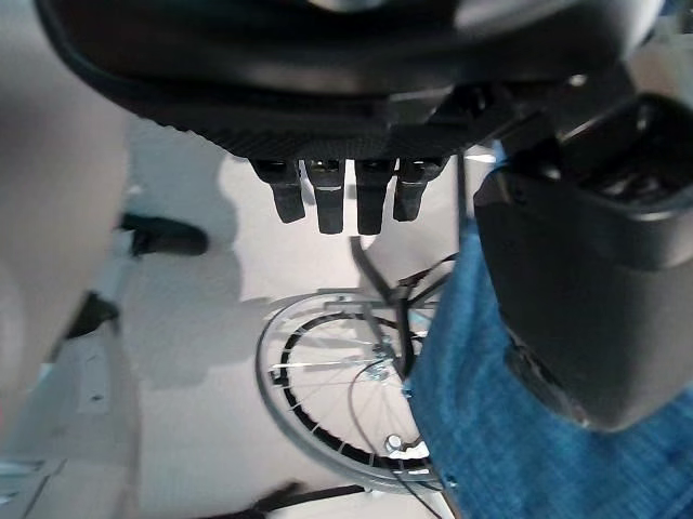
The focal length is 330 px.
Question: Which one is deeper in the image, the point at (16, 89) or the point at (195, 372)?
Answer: point at (195, 372)

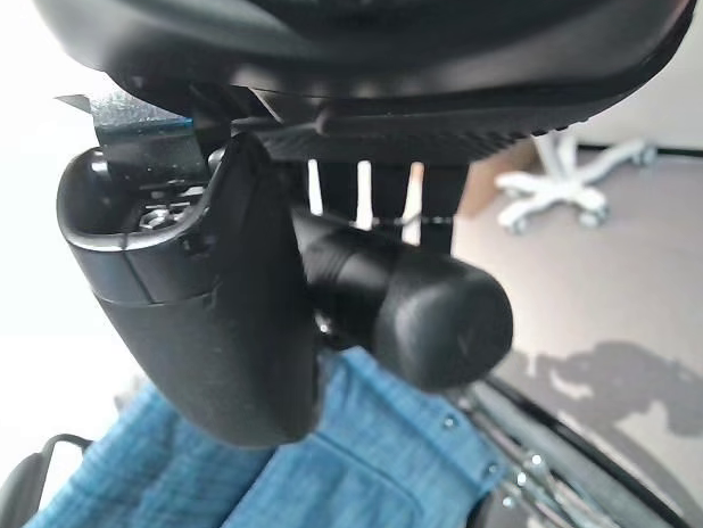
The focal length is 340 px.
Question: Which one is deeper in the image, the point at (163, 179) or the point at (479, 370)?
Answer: point at (479, 370)

